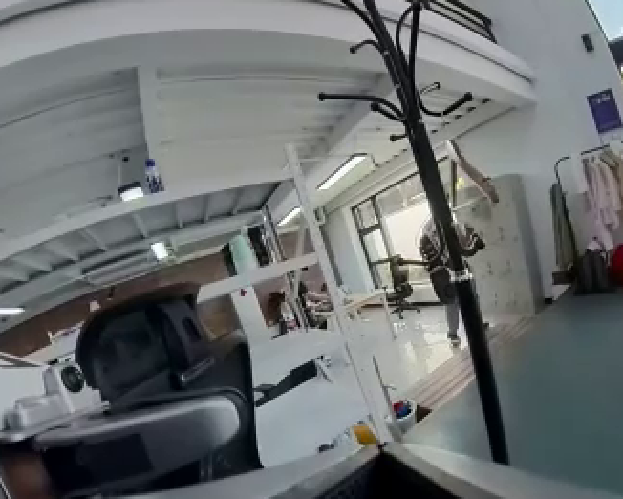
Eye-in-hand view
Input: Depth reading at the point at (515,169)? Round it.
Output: 11 feet
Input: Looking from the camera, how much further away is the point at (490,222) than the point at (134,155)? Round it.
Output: 2 feet
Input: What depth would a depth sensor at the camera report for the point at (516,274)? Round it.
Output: 10 feet
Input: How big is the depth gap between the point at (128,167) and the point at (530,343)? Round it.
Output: 3 feet
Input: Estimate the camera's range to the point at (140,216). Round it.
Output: 4 feet
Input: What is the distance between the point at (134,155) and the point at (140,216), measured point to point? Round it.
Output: 6 feet
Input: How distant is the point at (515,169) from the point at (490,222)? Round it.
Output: 3 feet
